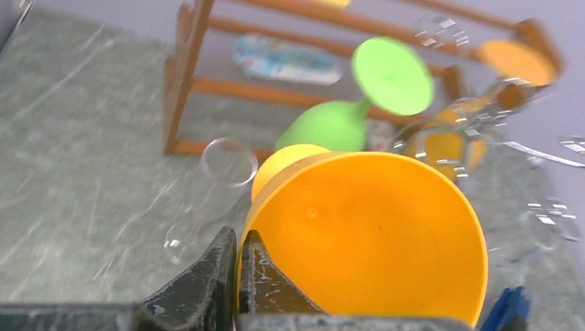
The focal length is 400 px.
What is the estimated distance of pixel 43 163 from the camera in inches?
20.26

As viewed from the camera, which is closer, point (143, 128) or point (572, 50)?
point (143, 128)

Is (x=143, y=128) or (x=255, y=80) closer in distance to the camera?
(x=255, y=80)

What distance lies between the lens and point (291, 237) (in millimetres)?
180

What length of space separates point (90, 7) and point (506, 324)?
0.86 m

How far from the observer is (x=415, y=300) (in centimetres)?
15.8

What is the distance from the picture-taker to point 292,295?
8.4 cm

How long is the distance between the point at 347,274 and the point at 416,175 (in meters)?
0.06

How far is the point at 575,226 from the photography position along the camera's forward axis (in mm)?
922

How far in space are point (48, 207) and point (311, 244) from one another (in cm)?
44.5

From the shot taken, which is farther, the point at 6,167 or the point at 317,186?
the point at 6,167

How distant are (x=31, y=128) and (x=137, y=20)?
0.904 ft

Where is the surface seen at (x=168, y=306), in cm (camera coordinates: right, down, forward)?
(-2.4, 2.7, 7.3)

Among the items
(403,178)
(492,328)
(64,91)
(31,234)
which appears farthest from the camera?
(492,328)

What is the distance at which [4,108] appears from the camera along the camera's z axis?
1.751ft

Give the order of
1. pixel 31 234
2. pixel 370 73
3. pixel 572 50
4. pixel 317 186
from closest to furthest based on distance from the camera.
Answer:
pixel 317 186 → pixel 370 73 → pixel 31 234 → pixel 572 50

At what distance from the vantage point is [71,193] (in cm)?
50.8

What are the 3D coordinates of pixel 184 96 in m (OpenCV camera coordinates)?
(-0.135, -0.086, 0.495)

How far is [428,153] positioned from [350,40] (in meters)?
0.39

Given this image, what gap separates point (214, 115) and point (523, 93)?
0.45 meters

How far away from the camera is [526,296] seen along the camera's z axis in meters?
0.69

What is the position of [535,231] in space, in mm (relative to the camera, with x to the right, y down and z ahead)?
(501, 138, 858)

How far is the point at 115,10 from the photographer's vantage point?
2.228 ft
